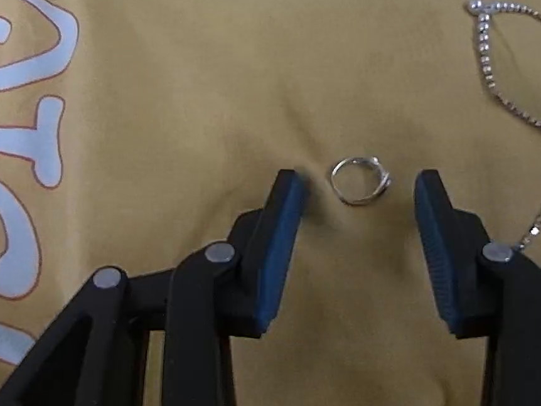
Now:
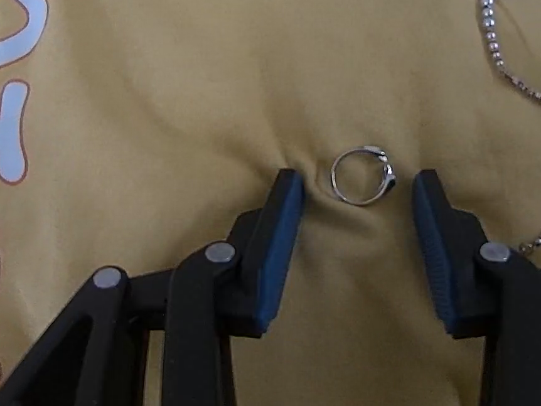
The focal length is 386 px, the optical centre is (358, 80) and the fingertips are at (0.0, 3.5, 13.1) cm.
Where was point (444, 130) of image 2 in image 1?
[436, 143]
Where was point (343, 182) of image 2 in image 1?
[342, 186]
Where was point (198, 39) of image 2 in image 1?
[215, 57]
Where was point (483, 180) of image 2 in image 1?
[470, 189]
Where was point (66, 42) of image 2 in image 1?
[96, 60]
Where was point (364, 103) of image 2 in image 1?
[364, 115]
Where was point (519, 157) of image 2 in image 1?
[504, 170]
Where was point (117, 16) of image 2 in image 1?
[143, 36]
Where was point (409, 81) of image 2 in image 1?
[406, 97]
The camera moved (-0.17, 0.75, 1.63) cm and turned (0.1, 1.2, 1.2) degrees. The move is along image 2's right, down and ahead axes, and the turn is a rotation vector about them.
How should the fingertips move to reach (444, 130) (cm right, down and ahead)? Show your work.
In image 1: (436, 143)
Lens distortion: small
Without the rotation = (436, 143) rotated by (-0.1, -1.2, -1.2) degrees = (429, 142)
Parallax in x = 429 - 444 = -15 px
Pixels from centre = 429 - 358 = 71 px
Depth = (focal length * move right - pixels from centre * move ahead) / parallax = (386 * (-0.17) - 71 * 1.63) / (-15) = (-65.62 - 115.73) / (-15) = -181.35 / (-15) = 12.1 cm
Right of the camera = (x - centre x) * depth / focal length = (444 - 358) * 12.1 / 386 = 2.7 cm
Down from the camera = (y - centre y) * depth / focal length = (130 - 80) * 12.1 / 386 = 1.6 cm
From the fingertips = (right, down, depth) - fingertips = (2.7, 1.6, 12.1) - (0.0, 3.5, 13.1) = (2.7, -1.9, -1.0) cm
Would the fingertips close on that exact spot? no
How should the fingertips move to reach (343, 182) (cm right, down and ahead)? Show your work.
In image 1: (342, 186)
Lens distortion: small
Without the rotation = (342, 186) rotated by (-0.1, -1.2, -1.2) degrees = (336, 187)
Parallax in x = 336 - 343 = -7 px, too small to triangulate
Depth by eye ~ 10.6 cm
Right of the camera = (x - centre x) * depth / focal length = (343 - 358) * 10.6 / 386 = -0.4 cm
Down from the camera = (y - centre y) * depth / focal length = (182 - 80) * 10.6 / 386 = 2.8 cm
From the fingertips = (right, down, depth) - fingertips = (-0.4, 2.8, 10.6) - (0.0, 3.5, 13.1) = (-0.4, -0.7, -2.5) cm
Would the fingertips close on that exact spot? maybe
